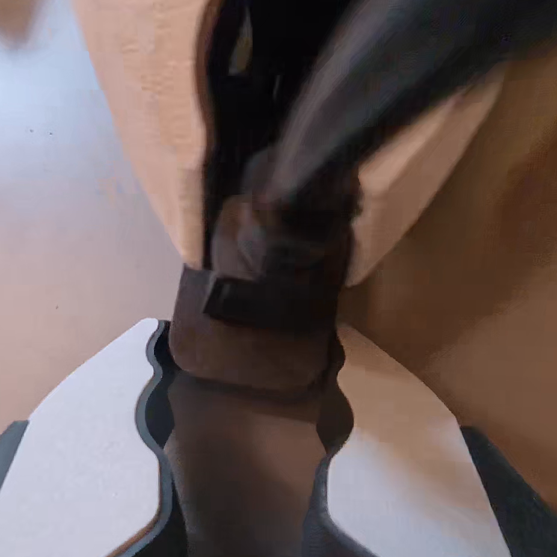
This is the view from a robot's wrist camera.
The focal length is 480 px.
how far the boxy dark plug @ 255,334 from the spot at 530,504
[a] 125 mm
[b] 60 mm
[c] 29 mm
b

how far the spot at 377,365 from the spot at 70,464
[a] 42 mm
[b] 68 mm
b

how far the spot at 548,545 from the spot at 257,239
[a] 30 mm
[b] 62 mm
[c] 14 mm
b

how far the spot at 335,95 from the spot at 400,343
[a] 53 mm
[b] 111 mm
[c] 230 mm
b

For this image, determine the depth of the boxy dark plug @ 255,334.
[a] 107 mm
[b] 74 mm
a

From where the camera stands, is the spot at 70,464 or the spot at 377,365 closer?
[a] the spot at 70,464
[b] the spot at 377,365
a

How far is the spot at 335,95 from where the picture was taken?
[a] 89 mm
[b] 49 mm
b

